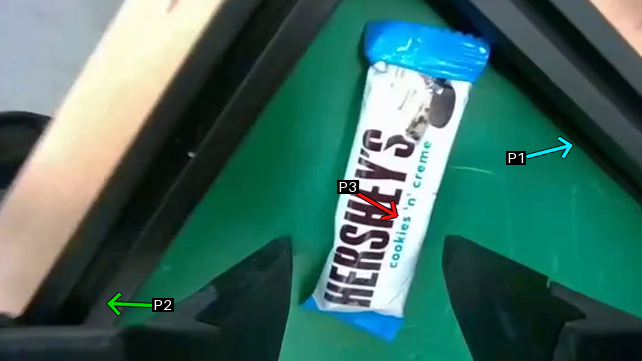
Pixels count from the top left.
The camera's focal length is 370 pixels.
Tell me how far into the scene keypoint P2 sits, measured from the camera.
About 10.6 cm.

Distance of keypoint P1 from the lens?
Depth: 11.7 cm.

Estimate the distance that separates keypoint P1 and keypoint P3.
approx 6.6 cm

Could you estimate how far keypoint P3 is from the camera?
It's 10.7 cm away.

